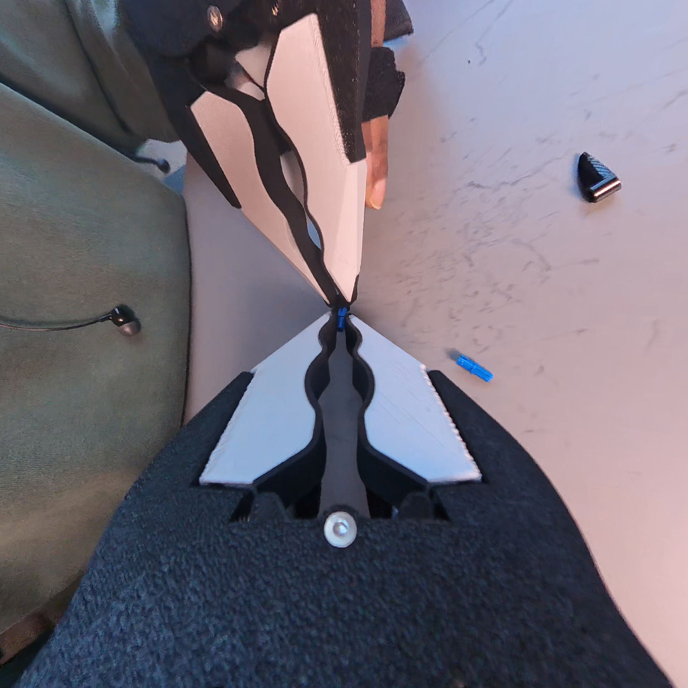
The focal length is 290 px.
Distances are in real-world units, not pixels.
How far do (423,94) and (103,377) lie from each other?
0.878ft

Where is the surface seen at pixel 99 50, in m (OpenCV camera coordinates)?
(-0.195, -0.234, 0.230)

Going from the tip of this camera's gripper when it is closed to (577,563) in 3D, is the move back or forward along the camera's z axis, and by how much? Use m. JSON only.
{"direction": "back", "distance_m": 0.102}

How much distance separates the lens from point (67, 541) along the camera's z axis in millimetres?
182

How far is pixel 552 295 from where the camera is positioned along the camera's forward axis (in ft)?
0.40

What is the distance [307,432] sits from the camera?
7.5cm

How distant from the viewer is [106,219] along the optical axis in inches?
8.45

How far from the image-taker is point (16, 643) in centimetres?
25.0

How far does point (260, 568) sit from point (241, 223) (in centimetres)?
24.5

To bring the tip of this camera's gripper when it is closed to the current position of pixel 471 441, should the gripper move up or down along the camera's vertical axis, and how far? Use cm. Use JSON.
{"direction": "down", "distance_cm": 3.9}

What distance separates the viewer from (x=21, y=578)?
171mm

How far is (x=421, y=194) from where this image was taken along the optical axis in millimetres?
158

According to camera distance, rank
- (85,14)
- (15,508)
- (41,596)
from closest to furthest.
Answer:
(15,508) < (41,596) < (85,14)

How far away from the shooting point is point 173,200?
0.27 meters

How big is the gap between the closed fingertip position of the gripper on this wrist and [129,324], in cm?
16.2

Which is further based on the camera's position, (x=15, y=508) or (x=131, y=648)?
(x=15, y=508)

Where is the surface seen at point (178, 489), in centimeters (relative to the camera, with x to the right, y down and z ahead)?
(-3.5, 3.1, 6.2)

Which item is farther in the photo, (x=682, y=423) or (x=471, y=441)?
(x=682, y=423)

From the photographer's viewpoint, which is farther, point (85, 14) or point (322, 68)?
point (85, 14)

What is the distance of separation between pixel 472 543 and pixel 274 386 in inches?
2.46

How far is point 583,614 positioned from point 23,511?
0.837 ft

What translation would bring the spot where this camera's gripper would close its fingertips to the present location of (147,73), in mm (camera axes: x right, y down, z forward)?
(-158, -203, 79)

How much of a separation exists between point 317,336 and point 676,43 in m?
0.18

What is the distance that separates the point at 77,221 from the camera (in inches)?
7.91

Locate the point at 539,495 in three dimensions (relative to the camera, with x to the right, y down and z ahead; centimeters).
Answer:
(4.1, 3.2, 6.1)

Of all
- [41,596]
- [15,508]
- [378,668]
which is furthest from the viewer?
[41,596]

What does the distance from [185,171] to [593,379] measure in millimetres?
373
